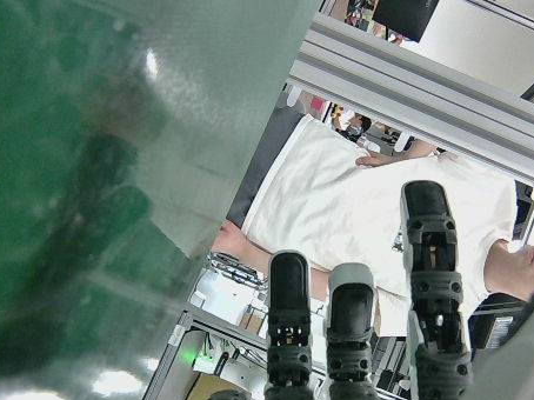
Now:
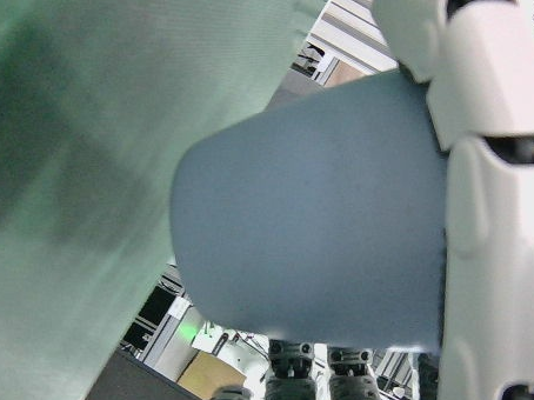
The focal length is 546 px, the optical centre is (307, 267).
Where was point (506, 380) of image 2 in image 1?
moved
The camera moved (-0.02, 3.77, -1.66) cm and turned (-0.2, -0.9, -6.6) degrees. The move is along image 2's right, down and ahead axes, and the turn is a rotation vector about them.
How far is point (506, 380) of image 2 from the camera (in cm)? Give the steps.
Match in image 1: it moved, so can't triangulate
Depth by eye ~ 7.3 cm
